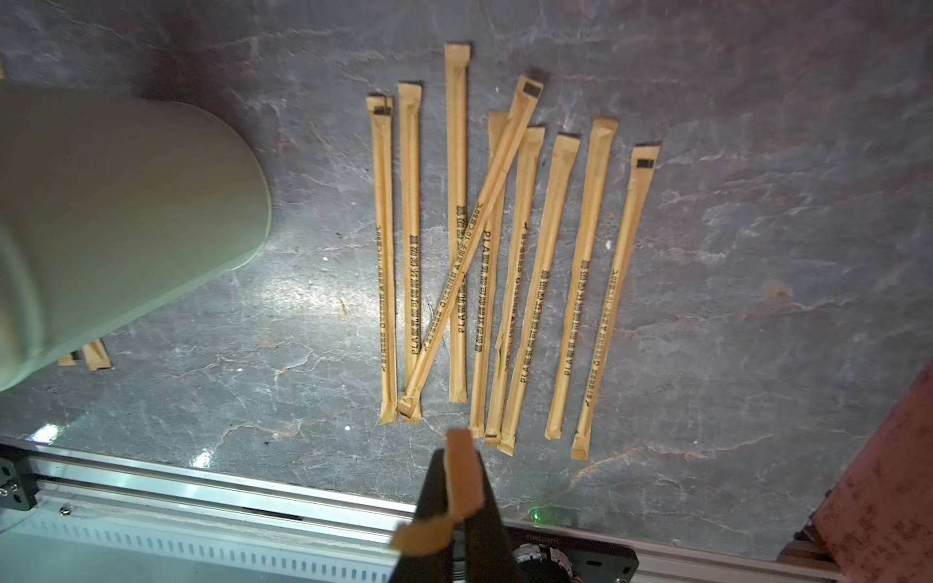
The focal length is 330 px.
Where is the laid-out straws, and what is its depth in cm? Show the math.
Location: (543, 262)
Edge pixels: (501, 451), (569, 136)
Apparent size = sqrt((569 - 501)^2 + (451 - 136)^2) = 322 px
Physical size: about 24.2 cm
Distance = focal length * physical size / apparent size = 330 * 24.2 / 322 = 24.8 cm
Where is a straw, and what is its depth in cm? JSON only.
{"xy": [460, 449], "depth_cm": 8.8}
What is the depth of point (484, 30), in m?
0.191
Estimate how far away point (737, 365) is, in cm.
26.3
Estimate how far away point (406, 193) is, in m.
0.222
